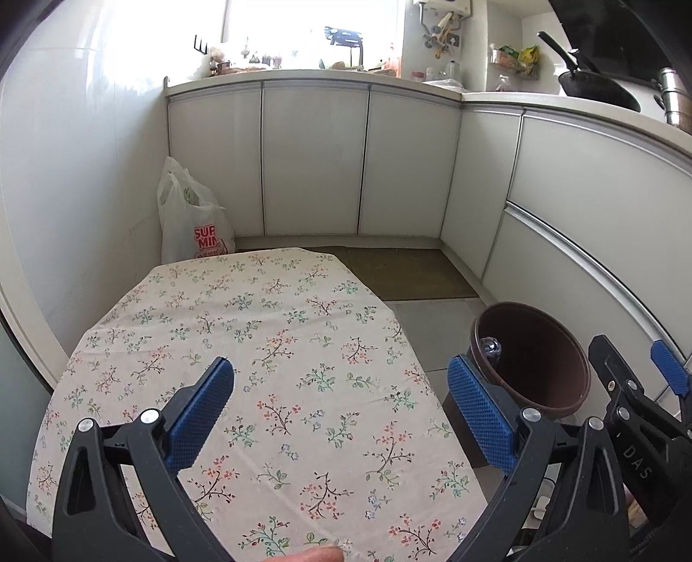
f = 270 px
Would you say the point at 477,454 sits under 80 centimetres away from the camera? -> Yes.
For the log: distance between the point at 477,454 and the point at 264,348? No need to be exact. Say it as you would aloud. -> Forty-four centimetres.
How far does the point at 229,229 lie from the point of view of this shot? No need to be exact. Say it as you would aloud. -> One hundred one centimetres.
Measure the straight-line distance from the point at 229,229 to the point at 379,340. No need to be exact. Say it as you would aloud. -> Eighty-five centimetres.
